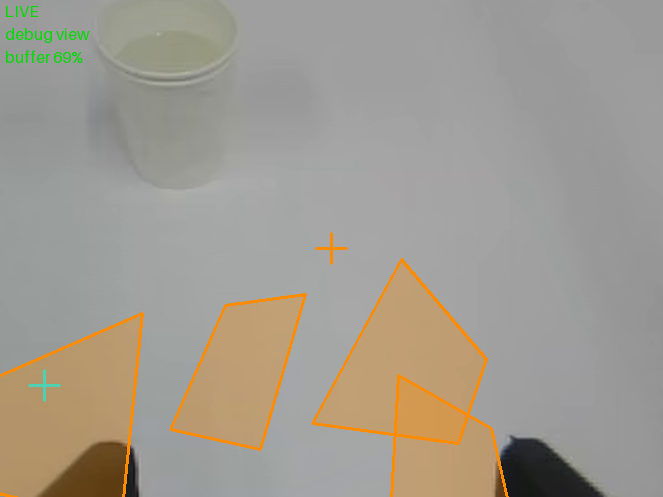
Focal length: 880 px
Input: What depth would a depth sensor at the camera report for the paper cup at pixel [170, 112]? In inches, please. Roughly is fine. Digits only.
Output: 17
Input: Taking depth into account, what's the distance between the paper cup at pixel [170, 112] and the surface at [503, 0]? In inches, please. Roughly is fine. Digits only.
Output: 11
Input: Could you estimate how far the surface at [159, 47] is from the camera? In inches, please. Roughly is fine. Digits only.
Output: 18
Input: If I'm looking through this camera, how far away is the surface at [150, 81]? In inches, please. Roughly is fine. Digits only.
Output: 16
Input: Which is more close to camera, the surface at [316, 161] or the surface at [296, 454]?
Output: surface at [296, 454]
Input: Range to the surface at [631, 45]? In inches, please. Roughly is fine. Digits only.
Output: 22
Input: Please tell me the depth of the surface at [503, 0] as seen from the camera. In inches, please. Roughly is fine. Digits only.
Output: 23
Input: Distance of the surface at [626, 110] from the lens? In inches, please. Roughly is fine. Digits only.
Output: 21
